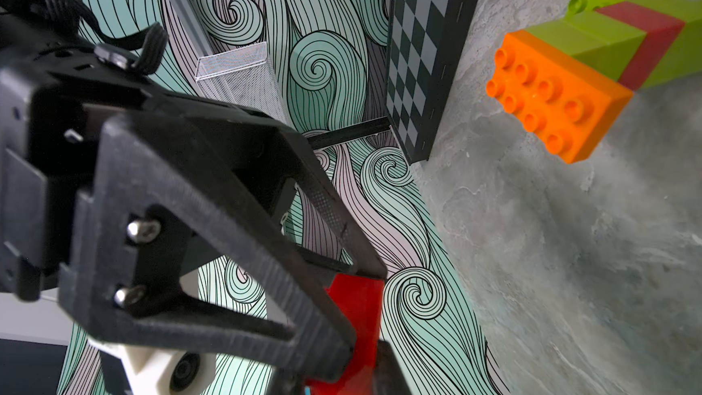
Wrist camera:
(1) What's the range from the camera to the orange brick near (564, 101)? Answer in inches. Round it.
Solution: 5 in.
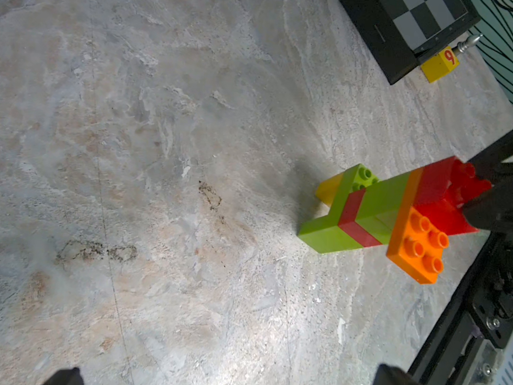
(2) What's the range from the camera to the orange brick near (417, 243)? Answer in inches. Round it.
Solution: 8 in.
